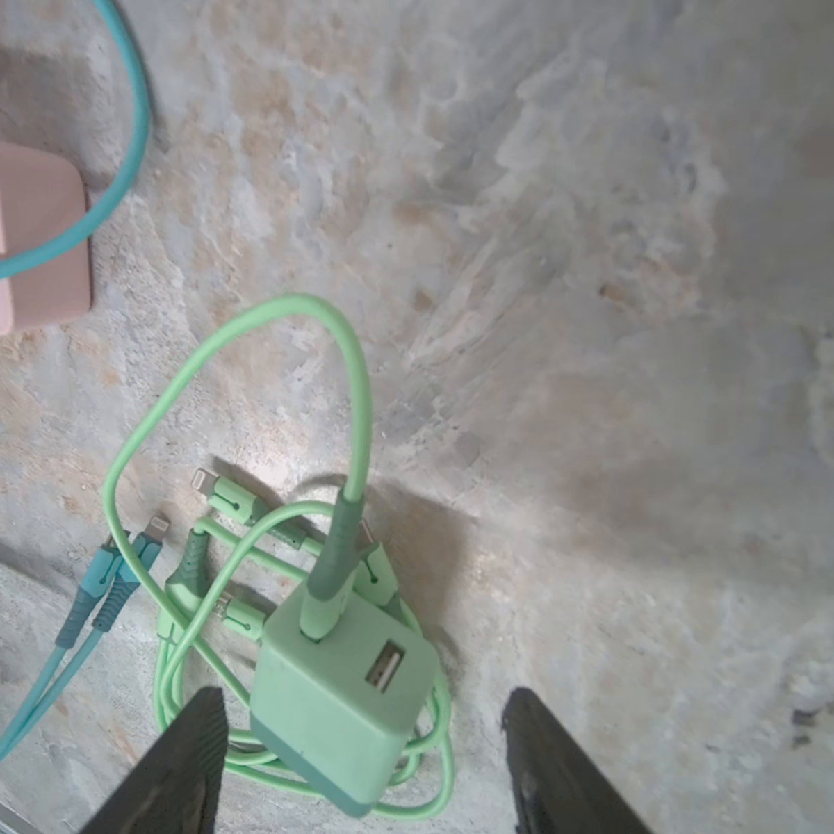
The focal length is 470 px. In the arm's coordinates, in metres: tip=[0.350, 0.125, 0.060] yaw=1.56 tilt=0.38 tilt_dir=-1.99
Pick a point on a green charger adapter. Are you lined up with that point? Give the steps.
Green charger adapter: pixel (342, 690)
Going straight down, the gripper lands at: (395, 635)
Offset right in the image ≈ -0.008 m
Offset up in the image ≈ -0.005 m
Image right, in the arm's axes = (cos(yaw), sin(yaw)) = (cos(1.56), sin(1.56)) = (0.011, 1.000)
Image up, in the arm's axes = (-sin(yaw), cos(yaw)) = (-1.000, 0.011)
Move = offset right × image right + offset up × image up = -0.008 × (0.011, 1.000) + (-0.005) × (-1.000, 0.011) = (0.005, -0.008) m
Target = tip + move = (0.350, 0.125) + (0.005, -0.008) = (0.355, 0.117) m
Distance to move = √(0.005² + (-0.008)²) = 0.009 m
Lined up (within 0.02 m)? 0.009 < 0.02, so yes
